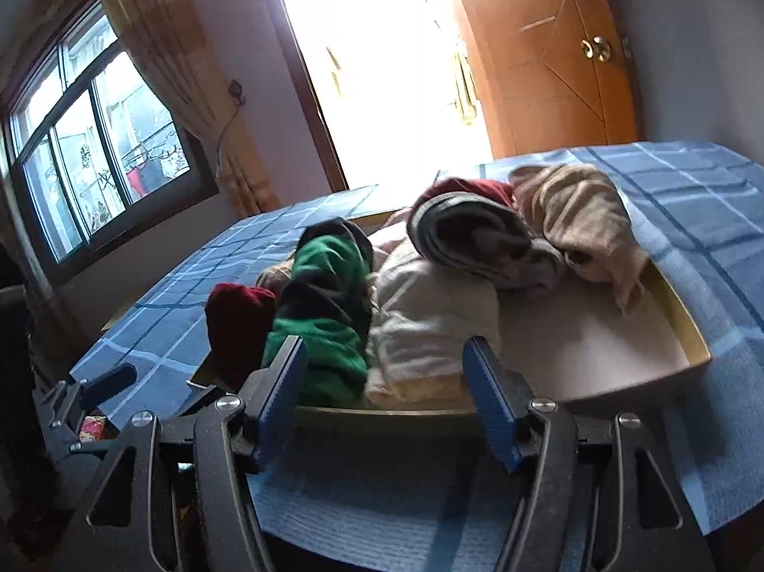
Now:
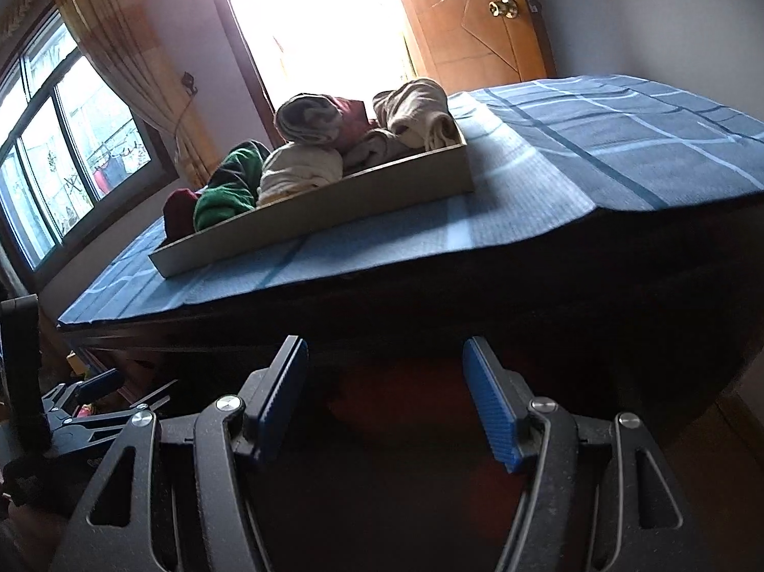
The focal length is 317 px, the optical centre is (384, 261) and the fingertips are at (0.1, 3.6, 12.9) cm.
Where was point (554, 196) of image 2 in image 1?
out of view
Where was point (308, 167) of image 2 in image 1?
[465, 321]
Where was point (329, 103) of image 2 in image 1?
[519, 227]
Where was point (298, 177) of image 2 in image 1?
[453, 342]
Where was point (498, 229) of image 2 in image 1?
[728, 496]
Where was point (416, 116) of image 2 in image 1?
[616, 252]
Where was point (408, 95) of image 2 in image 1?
[588, 201]
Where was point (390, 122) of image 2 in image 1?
[560, 237]
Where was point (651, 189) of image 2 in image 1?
out of view
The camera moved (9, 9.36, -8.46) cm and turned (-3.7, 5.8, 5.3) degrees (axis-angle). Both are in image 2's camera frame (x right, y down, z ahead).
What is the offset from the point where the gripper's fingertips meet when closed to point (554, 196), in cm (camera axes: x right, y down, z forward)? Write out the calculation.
Match in image 1: out of view, so can't triangulate
Depth ≈ 14.0 cm
Right of the camera ≈ 8.5 cm
Down from the camera ≈ -3.2 cm
From the fingertips = (right, down, depth) - fingertips = (8.5, -3.2, 14.0) - (0.1, 3.6, 12.9) = (8.4, -6.8, 1.1) cm
Between the fingers? no
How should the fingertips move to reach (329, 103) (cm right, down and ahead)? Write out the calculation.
Match in image 1: (519, 227)
Lens distortion: too large to triangulate
Depth ≈ 22.2 cm
Right of the camera ≈ -4.3 cm
Down from the camera ≈ -12.3 cm
From the fingertips = (right, down, depth) - fingertips = (-4.3, -12.3, 22.2) - (0.1, 3.6, 12.9) = (-4.4, -15.9, 9.3) cm
Between the fingers? no
